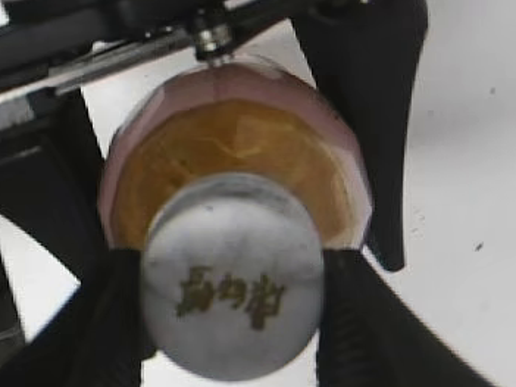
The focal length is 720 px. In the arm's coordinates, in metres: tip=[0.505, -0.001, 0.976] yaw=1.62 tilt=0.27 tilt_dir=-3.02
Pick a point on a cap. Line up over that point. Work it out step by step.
Cap: at (230, 296)
Going straight down, the gripper lands at: (233, 304)
Offset right in the image ≈ 0.000 m
Offset up in the image ≈ 0.005 m
Image right, in the arm's axes = (cos(yaw), sin(yaw)) = (cos(1.62), sin(1.62)) = (-0.049, 0.999)
Image up, in the arm's axes = (-sin(yaw), cos(yaw)) = (-0.999, -0.049)
Move = offset right · image right + offset up · image up = 0.000 · (-0.049, 0.999) + 0.005 · (-0.999, -0.049) = (-0.005, 0.000) m
Target = tip + move = (0.505, -0.001) + (-0.005, 0.000) = (0.500, -0.001) m
Length of the move = √((-0.005)² + 0.000²) = 0.005 m
Lined up before the move (within 0.02 m)? 0.005 < 0.02, so yes
